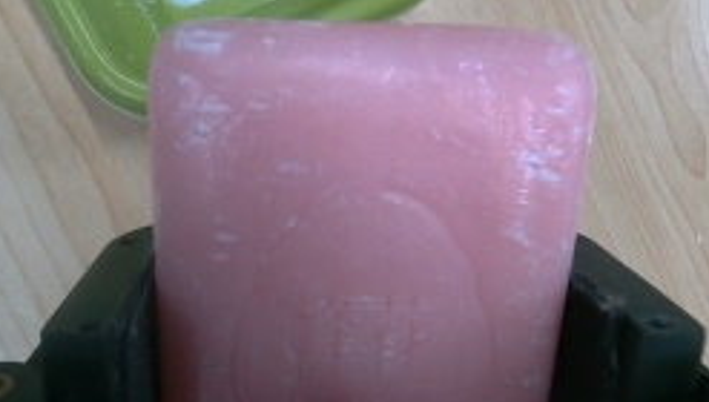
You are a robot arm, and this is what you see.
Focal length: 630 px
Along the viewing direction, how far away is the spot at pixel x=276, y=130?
66 millimetres

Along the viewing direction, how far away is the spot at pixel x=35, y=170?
166 millimetres

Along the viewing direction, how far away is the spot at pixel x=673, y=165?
208 millimetres

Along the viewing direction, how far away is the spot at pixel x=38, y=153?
166 millimetres

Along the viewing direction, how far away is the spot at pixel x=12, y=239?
165 millimetres

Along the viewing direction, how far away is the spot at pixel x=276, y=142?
66 millimetres

